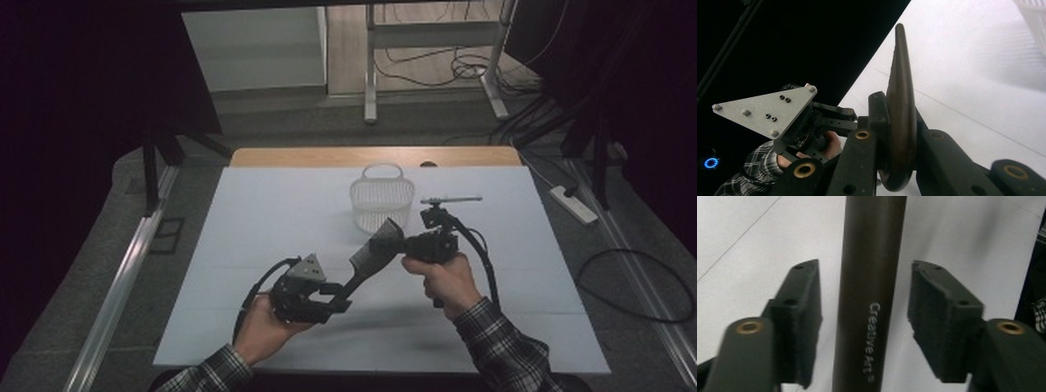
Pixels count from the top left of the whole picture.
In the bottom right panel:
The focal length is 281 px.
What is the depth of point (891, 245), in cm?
8.9
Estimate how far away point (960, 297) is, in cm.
8.7
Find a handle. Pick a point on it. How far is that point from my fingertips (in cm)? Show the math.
Where the fingertips would meet: at (858, 298), depth ≈ 10.8 cm
Handle: at (872, 253), depth ≈ 8.7 cm
Forward = object depth - fingertip depth = 8.7 - 10.8 = -2.1 cm
Right of the fingertips ≈ 0.3 cm
Down from the fingertips ≈ -1.3 cm
Straight-line distance = √(forward² + right² + down²) = √((-2.1)² + 0.3² + (-1.3)²) = 2.5 cm
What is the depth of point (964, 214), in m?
0.242
